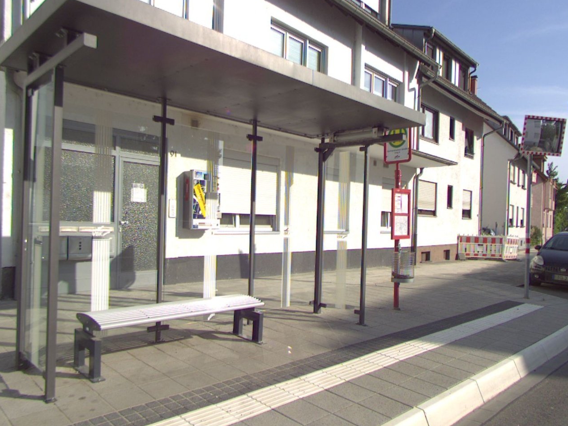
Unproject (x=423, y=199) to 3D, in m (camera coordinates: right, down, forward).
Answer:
(5.18, -0.48, 17.12)

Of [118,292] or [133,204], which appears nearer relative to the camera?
[118,292]

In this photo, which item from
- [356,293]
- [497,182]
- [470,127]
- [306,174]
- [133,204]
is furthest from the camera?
[497,182]

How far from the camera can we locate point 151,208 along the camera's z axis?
7584 mm

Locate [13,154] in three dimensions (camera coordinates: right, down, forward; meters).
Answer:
(-3.63, -0.76, 5.72)

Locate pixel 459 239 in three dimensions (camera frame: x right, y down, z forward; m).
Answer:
(7.54, 1.12, 19.82)

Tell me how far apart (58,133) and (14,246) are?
3563 mm

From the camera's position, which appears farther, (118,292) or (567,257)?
(567,257)

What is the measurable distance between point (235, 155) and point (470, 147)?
51.1 feet

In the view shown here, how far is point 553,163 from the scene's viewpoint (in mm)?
60696

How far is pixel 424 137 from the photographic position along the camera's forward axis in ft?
55.6

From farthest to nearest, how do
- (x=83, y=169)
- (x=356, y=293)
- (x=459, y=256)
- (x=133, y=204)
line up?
(x=459, y=256)
(x=356, y=293)
(x=133, y=204)
(x=83, y=169)

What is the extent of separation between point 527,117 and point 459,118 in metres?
11.0

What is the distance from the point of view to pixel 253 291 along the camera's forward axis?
749 centimetres

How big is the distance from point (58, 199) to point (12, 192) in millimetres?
3442

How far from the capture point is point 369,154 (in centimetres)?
587

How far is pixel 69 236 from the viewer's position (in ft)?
20.5

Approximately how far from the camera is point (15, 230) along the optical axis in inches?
227

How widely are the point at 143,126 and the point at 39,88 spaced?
3740mm

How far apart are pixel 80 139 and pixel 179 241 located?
2382 mm

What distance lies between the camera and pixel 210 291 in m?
7.06

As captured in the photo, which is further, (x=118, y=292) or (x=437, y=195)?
(x=437, y=195)

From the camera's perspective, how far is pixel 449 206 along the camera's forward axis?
1883cm
